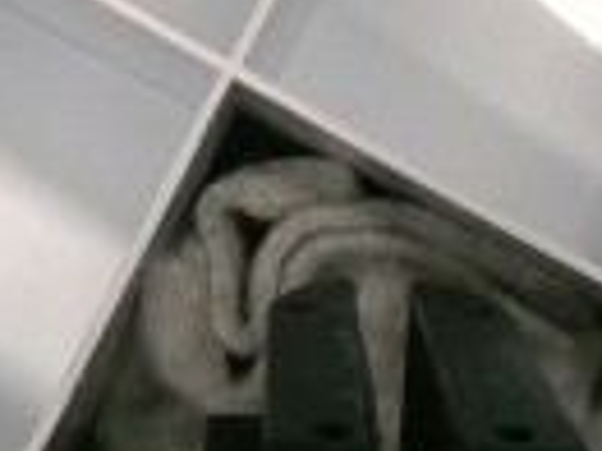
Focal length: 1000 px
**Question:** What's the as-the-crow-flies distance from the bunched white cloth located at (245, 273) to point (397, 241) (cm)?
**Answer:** Around 1.7 centimetres.

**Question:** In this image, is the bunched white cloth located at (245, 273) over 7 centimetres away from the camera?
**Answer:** Yes.

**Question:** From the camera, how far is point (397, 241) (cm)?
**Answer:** Around 10.5 centimetres.

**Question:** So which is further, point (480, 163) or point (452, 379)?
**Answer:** Point (480, 163).

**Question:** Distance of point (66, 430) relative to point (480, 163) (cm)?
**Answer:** Around 8.1 centimetres.

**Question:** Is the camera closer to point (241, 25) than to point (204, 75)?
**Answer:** No.

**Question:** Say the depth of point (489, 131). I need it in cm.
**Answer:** Around 15.3 centimetres.

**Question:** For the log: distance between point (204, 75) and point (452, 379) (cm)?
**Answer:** Around 4.6 centimetres.

